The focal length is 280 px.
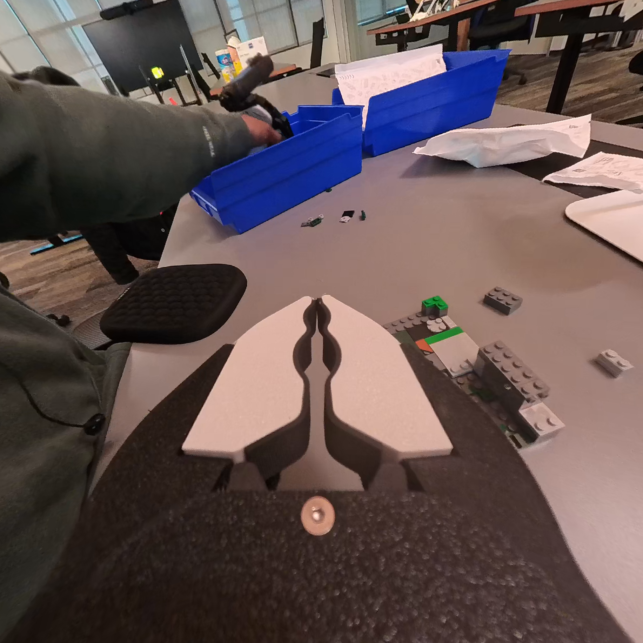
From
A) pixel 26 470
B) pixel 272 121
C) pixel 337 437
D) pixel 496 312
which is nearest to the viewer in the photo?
pixel 337 437

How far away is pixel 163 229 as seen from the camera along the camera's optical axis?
1.202m

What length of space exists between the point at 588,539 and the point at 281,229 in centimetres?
43.9

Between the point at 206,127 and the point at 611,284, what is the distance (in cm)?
48.7

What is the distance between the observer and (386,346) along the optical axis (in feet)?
0.312

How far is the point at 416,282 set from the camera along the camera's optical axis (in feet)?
0.972

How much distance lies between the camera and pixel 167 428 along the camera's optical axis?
0.224 ft

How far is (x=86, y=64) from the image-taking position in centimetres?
450.5

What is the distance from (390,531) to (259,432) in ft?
0.111

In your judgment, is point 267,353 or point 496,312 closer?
point 267,353

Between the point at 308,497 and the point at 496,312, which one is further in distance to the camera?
the point at 496,312

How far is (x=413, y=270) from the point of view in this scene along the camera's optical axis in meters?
0.311

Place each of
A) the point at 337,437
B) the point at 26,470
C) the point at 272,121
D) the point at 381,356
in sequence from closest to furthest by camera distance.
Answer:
the point at 337,437, the point at 381,356, the point at 26,470, the point at 272,121

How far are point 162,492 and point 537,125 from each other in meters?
0.702

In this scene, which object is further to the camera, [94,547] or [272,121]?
[272,121]

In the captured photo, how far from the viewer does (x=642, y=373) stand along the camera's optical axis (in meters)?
0.191

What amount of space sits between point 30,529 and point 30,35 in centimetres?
738.9

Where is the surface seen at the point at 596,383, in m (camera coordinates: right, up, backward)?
(0.185, -0.041, -0.193)

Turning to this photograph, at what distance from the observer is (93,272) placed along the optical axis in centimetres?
219.6

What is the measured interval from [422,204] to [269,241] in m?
0.229

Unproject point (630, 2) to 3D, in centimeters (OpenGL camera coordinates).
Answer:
(25.5, 26.5, -23.2)

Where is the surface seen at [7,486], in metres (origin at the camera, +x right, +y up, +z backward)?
(-0.190, -0.099, -0.171)

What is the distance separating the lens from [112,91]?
13.327 feet
